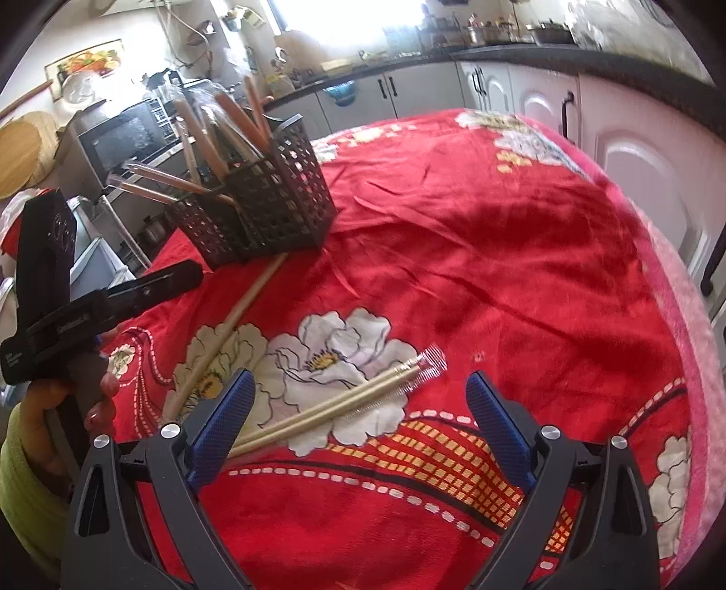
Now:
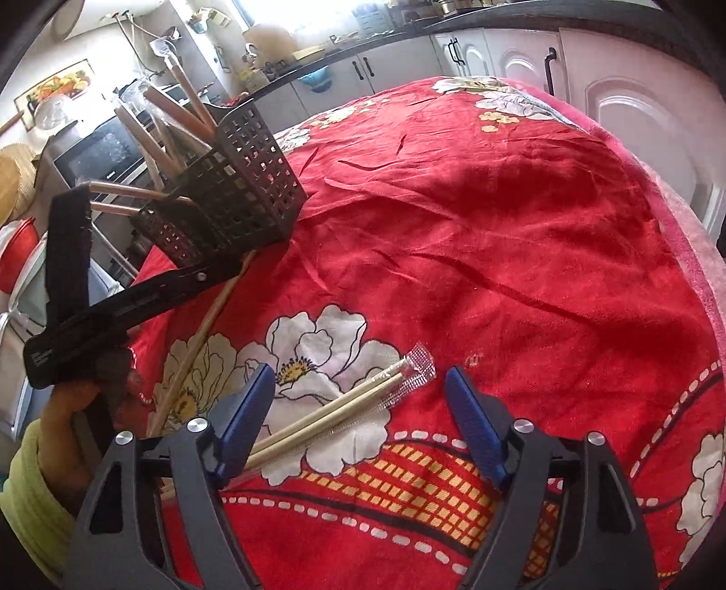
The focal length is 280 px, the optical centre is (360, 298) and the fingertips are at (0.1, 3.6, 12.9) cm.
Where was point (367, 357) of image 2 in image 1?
[390, 352]
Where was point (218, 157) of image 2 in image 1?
[268, 166]
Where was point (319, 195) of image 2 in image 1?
[349, 212]
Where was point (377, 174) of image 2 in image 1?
[404, 201]
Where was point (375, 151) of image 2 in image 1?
[402, 178]
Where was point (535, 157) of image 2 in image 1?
[541, 201]
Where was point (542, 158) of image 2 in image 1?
[548, 202]
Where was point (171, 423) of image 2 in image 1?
[193, 401]
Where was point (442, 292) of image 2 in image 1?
[454, 305]
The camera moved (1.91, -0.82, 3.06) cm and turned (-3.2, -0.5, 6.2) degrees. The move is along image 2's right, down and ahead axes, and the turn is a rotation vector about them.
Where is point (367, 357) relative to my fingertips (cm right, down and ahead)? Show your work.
In image 1: (390, 352)
Lens distortion: small
Corrected for the turn = (390, 352) rotated by (3.2, 0.5, -6.2) degrees = (397, 332)
Disparity in x = 397 − 367 = 30 px
Pixels from centre = 397 − 360 = 37 px
Depth = (focal length × move right − pixels from centre × move ahead) ÷ disparity = (280 × 1.91 − 37 × 3.06) ÷ 30 = (534.8 − 113.22) ÷ 30 = 421.58 ÷ 30 = 14.1 cm
Right of the camera = (x − centre x) × depth ÷ focal length = (367 − 360) × 14.1 ÷ 280 = 0.4 cm
Down from the camera = (y − centre y) × depth ÷ focal length = (357 − 298) × 14.1 ÷ 280 = 3.0 cm
From the fingertips = (right, down, depth) − fingertips = (0.4, 3.0, 14.1) − (0.1, 3.6, 12.9) = (0.3, -0.6, 1.2) cm
Between the fingers? maybe
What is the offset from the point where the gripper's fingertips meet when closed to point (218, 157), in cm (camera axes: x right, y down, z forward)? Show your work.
In image 1: (268, 166)
Lens distortion: too large to triangulate
Estimated depth ≈ 16.9 cm
Right of the camera ≈ -10.5 cm
Down from the camera ≈ -10.5 cm
From the fingertips = (right, down, depth) − fingertips = (-10.5, -10.5, 16.9) − (0.1, 3.6, 12.9) = (-10.6, -14.1, 4.0) cm
Between the fingers? no
